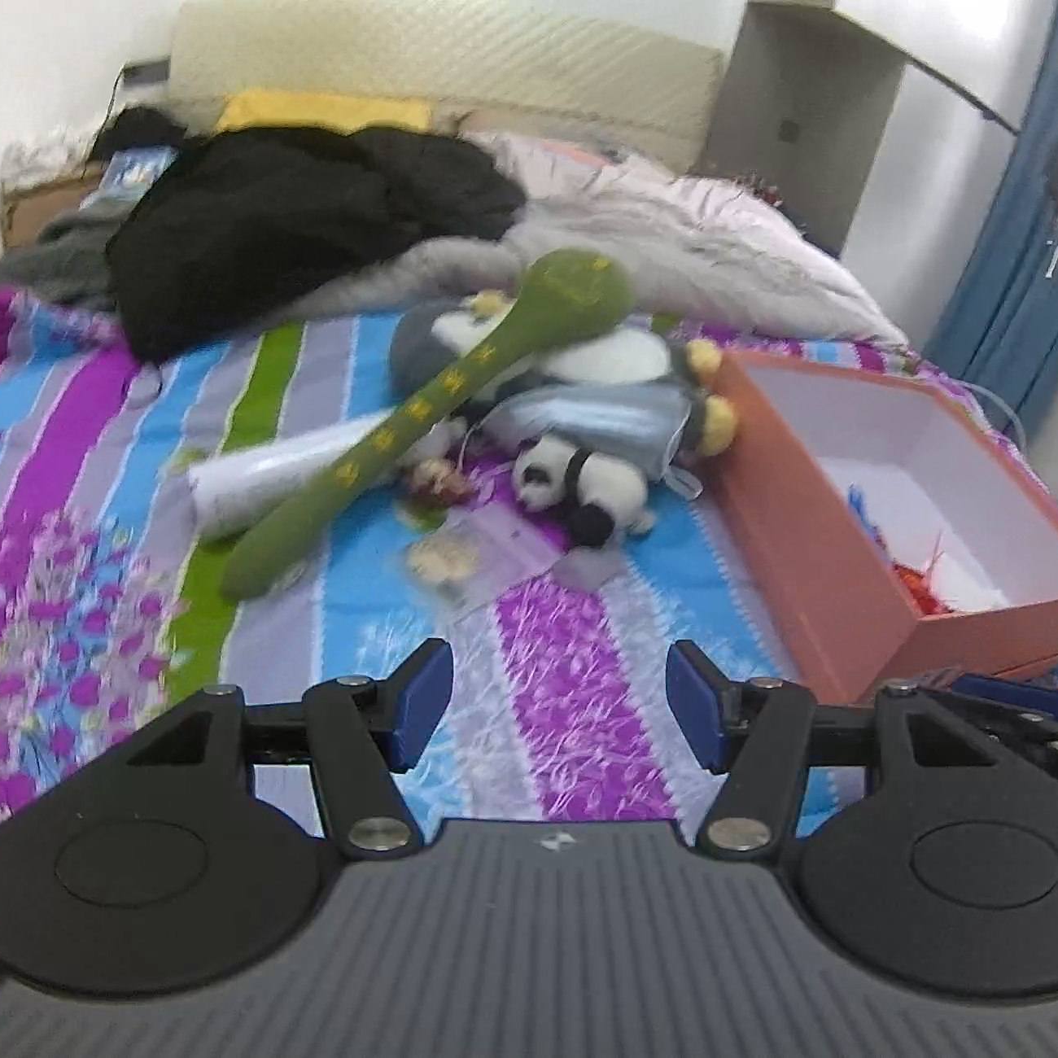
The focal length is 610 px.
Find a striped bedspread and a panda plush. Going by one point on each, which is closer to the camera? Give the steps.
Striped bedspread: pixel (66, 608), depth ≈ 31.9 cm
Panda plush: pixel (600, 494), depth ≈ 46.0 cm
Compare the depths: 31.9 < 46.0
Closer: striped bedspread
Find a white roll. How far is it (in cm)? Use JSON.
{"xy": [233, 490], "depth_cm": 39.4}
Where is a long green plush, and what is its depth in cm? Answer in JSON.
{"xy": [577, 295], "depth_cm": 51.3}
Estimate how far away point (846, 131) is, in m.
1.680
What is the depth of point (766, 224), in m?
1.305
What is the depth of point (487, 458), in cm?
53.3
